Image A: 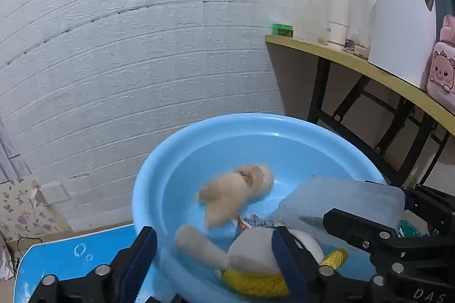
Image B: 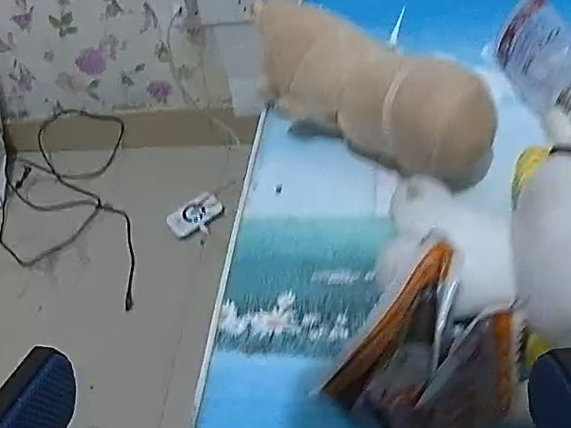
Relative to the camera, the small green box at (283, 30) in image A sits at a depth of 44.9 cm.
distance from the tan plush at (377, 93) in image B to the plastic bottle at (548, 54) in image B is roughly 8.9 cm
